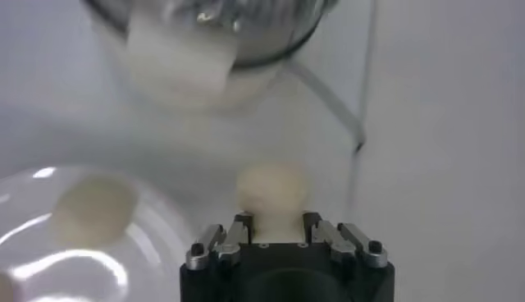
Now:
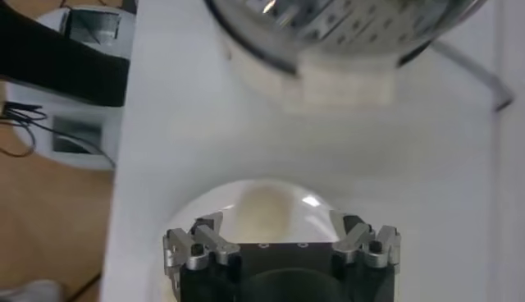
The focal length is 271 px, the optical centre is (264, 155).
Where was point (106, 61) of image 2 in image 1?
out of view
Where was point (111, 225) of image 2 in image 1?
out of view
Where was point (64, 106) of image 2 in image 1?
out of view
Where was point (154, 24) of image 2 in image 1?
out of view
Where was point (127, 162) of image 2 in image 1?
out of view
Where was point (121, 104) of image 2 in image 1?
out of view
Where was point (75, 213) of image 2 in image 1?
out of view
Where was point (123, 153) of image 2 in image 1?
out of view
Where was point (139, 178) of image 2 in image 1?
out of view
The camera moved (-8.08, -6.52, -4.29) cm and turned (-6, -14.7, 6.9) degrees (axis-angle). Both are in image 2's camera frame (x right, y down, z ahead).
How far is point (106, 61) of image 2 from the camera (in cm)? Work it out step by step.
In image 1: out of view, so can't triangulate
Depth by eye ≈ 86.7 cm
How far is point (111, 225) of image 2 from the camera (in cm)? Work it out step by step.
In image 1: out of view, so can't triangulate
Depth by eye ≈ 40.2 cm
